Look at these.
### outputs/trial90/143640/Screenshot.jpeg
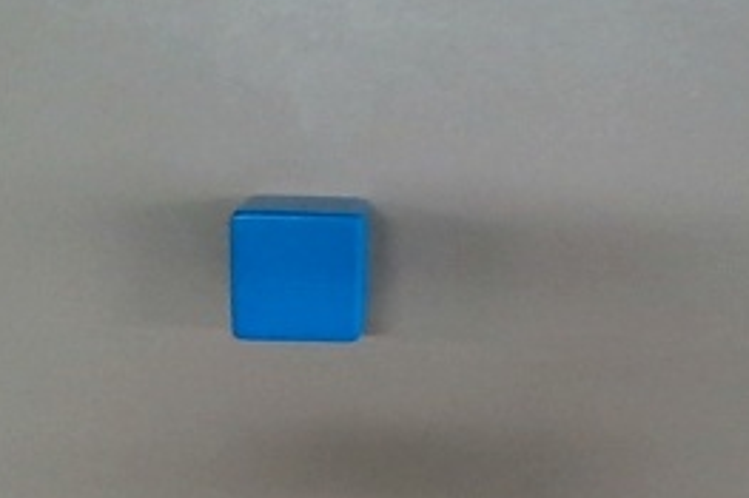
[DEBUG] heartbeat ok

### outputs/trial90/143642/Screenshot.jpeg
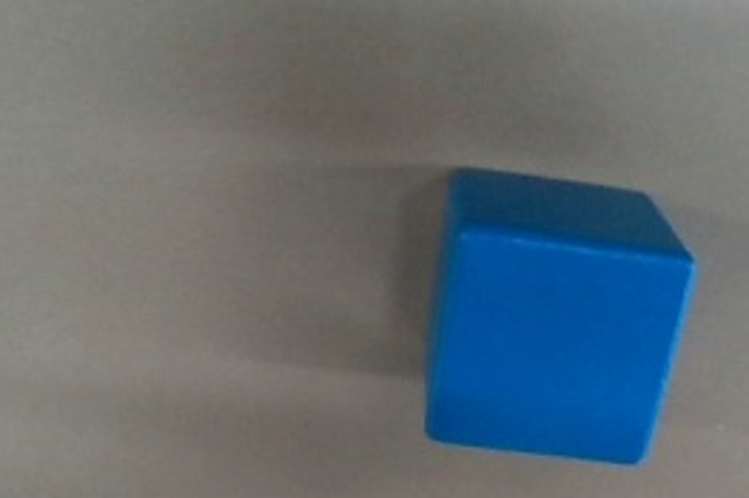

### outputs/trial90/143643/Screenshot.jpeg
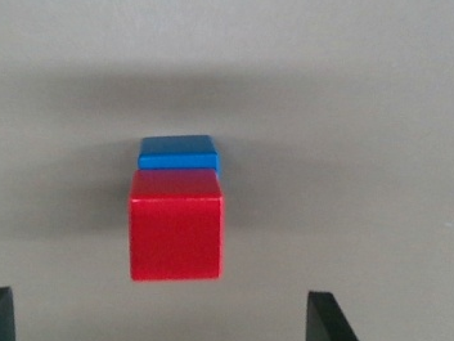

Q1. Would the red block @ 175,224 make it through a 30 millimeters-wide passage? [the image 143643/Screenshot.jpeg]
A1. No.

